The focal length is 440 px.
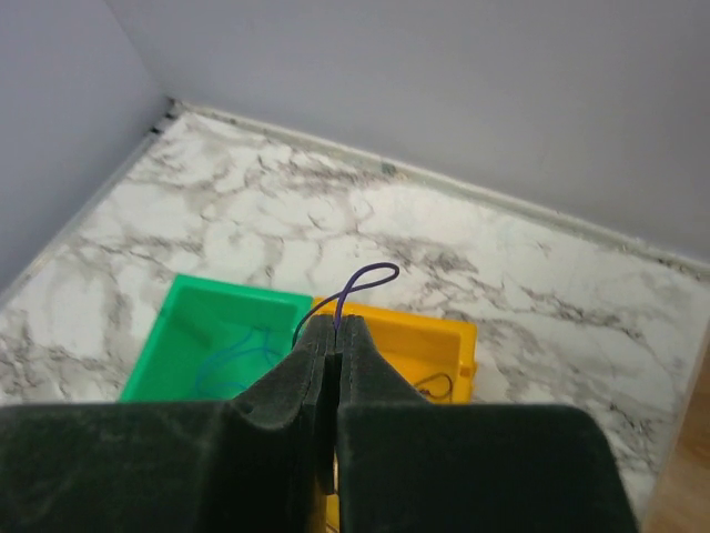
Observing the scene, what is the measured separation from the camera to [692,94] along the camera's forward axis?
282 mm

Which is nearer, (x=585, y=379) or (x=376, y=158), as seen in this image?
(x=585, y=379)

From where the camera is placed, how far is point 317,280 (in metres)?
0.427

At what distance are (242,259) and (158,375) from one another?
6.10 inches

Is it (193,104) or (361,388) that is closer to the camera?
(361,388)

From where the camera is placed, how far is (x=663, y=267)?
38.3 centimetres

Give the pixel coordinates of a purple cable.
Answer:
(357, 280)

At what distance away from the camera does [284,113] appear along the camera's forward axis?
0.526 meters

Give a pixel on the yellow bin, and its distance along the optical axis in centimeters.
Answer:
(427, 348), 33.7 centimeters

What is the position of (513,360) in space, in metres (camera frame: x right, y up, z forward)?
(0.130, -0.076, 0.363)

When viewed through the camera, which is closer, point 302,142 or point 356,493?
point 356,493

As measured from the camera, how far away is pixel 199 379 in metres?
0.384

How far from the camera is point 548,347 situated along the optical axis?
1.193ft

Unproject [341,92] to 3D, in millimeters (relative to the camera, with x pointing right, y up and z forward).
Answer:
(-17, 182, 448)

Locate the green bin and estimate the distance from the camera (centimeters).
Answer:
(210, 333), 39.6 centimeters

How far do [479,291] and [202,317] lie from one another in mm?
248

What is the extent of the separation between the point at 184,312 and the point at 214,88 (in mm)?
336

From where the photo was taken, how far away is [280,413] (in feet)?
0.226

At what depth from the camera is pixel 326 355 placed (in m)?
0.104

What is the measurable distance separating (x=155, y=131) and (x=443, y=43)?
0.436 m
